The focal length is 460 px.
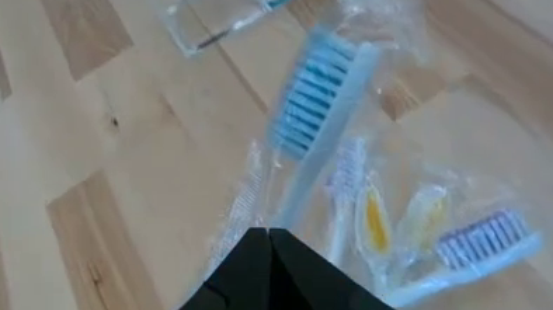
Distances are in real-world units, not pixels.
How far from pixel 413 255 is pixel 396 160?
0.147ft

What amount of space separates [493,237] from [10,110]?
0.939 feet

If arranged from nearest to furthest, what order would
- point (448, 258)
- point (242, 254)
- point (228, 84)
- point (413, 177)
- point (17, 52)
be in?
point (242, 254), point (448, 258), point (413, 177), point (228, 84), point (17, 52)

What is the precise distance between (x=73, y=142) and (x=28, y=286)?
0.282 feet

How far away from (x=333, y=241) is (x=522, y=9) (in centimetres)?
15.0

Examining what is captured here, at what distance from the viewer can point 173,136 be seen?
9.71 inches

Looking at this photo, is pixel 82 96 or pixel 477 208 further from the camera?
pixel 82 96

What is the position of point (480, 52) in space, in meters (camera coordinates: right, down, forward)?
(0.097, -0.049, 0.231)

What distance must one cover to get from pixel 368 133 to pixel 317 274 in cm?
15.1

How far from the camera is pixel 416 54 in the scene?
0.782ft

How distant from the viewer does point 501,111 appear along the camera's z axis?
215mm

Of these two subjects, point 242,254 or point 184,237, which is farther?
point 184,237

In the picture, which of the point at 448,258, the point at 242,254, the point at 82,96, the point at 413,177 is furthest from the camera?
the point at 82,96

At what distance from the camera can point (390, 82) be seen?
0.234m

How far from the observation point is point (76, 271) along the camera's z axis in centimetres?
22.0

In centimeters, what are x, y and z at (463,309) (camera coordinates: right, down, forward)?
(7.0, 5.9, 17.9)

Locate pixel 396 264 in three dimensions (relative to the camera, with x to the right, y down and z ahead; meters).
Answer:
(0.048, 0.044, 0.188)

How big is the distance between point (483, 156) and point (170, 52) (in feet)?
0.595

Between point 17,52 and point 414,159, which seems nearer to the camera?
point 414,159

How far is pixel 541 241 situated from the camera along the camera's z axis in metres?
0.186

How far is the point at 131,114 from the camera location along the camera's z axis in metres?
0.261

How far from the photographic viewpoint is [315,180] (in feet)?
0.711

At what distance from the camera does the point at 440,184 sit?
0.670ft
